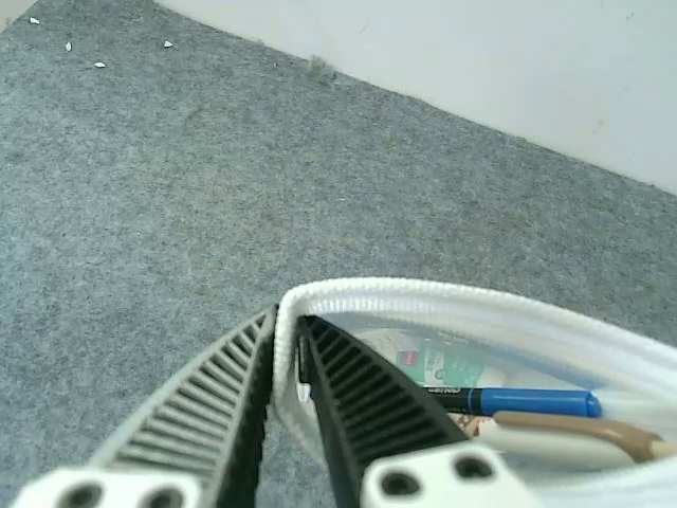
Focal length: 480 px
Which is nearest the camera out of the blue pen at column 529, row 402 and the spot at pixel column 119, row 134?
the blue pen at column 529, row 402
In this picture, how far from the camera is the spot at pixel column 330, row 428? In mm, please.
around 96 millimetres
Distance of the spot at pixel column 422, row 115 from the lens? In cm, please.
around 39.9 centimetres
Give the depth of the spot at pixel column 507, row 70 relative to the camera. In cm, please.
around 39.1 centimetres
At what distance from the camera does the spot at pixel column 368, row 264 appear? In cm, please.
around 32.7 centimetres
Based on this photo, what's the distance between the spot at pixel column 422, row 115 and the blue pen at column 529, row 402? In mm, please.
around 301 millimetres
